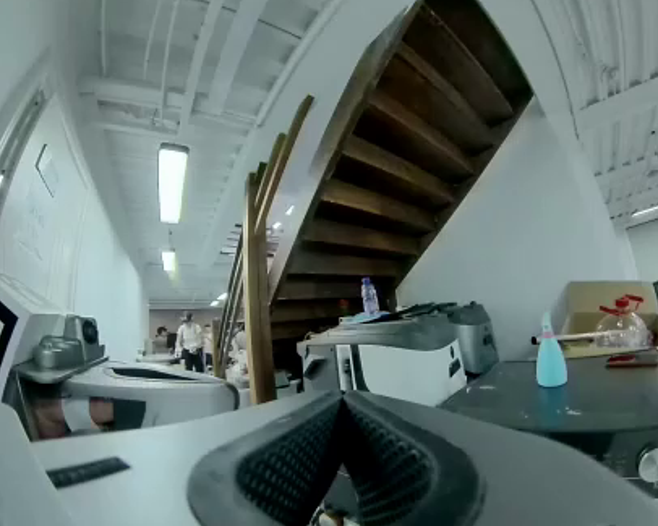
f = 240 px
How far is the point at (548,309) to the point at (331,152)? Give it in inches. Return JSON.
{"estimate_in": 69.9}

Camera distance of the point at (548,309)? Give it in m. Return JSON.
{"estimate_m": 1.309}

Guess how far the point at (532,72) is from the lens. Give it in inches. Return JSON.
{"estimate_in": 38.6}

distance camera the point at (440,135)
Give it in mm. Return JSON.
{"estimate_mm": 1456}

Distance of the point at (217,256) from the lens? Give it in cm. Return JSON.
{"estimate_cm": 417.6}

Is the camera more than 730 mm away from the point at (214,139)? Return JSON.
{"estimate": true}

